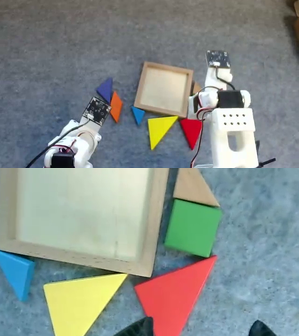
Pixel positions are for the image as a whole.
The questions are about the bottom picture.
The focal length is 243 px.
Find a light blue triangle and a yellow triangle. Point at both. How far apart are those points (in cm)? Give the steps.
Light blue triangle: pixel (16, 270), depth ≈ 18.9 cm
Yellow triangle: pixel (77, 303), depth ≈ 19.3 cm
Gap in the image plane ≈ 5.2 cm
Depth gap = 19.3 − 18.9 = 0.4 cm
Total distance = √(gap in the image plane² + depth gap²) = √(5.2² + 0.4²) = 5.2 cm
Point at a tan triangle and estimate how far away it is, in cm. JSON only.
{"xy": [191, 184], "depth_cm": 17.3}
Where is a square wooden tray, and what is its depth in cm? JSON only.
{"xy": [155, 213], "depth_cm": 17.8}
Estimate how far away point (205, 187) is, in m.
0.173
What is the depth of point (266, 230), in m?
0.185
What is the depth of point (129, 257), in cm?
19.2
